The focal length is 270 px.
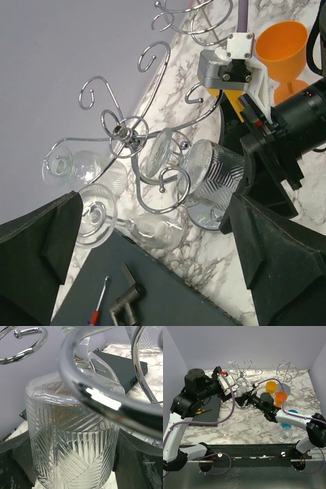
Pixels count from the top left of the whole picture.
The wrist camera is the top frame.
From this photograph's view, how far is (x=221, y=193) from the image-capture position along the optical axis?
0.885 ft

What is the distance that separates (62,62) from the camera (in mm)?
624

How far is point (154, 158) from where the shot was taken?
0.287 metres

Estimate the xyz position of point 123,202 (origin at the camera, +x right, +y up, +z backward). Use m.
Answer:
(-0.104, -0.106, -0.712)

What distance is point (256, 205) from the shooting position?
0.392 feet

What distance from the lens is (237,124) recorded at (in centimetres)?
30.3

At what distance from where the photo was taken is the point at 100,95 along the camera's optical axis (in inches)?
28.69

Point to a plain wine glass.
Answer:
[121, 221]

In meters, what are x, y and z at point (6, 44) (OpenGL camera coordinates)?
(-0.310, 0.234, -0.529)

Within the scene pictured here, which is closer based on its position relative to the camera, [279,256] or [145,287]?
[279,256]

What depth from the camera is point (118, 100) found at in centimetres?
77.7

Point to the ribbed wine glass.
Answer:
(214,178)

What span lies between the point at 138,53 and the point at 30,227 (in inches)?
30.07

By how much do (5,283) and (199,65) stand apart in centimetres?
22.4

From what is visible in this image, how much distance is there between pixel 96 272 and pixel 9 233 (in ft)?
1.928

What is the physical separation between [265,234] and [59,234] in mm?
87

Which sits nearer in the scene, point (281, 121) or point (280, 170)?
point (280, 170)

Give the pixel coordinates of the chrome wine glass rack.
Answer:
(128, 129)

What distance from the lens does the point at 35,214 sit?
0.109 metres

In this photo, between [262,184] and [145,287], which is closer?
[262,184]
